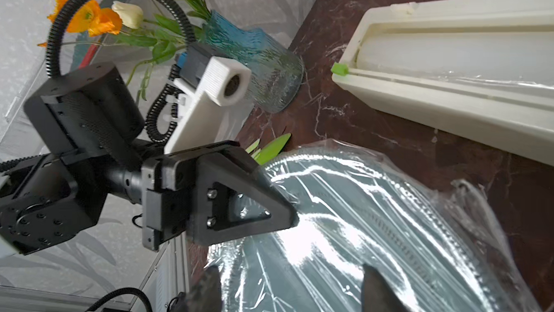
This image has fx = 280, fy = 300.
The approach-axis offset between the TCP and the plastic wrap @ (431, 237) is 0.03m.
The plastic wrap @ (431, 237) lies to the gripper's right.
